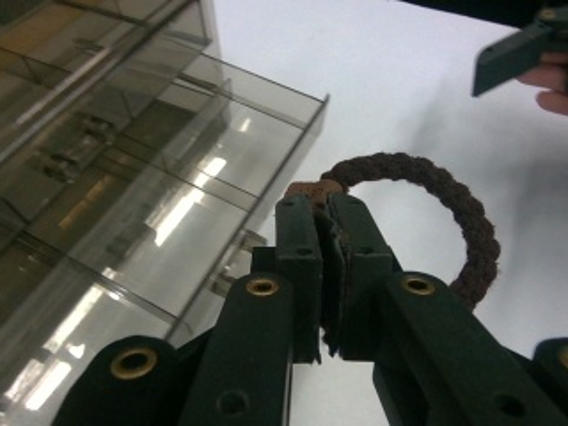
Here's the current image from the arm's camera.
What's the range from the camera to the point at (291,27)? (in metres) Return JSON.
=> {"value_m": 0.368}
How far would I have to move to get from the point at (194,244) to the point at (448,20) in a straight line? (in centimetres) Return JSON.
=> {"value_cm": 32.6}
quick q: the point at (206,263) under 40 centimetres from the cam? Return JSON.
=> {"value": true}
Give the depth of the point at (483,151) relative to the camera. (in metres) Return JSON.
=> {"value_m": 0.277}
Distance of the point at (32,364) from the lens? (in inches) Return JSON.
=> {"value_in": 7.7}
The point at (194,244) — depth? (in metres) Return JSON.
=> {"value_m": 0.237}
